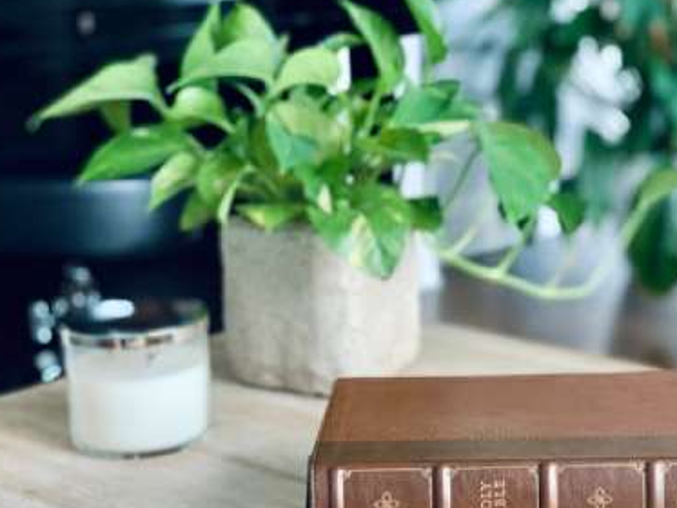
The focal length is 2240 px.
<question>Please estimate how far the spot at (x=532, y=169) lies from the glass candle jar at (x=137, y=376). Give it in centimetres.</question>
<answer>27.0 centimetres</answer>
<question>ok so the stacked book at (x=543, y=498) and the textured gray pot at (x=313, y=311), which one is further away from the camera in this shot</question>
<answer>the textured gray pot</answer>
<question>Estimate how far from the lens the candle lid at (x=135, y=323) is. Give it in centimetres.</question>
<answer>136.3 centimetres</answer>
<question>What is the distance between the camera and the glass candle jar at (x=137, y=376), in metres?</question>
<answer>1.361 metres</answer>
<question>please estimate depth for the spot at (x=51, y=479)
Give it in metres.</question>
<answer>1.340 metres</answer>
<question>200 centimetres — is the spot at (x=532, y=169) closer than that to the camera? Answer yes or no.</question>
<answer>yes</answer>
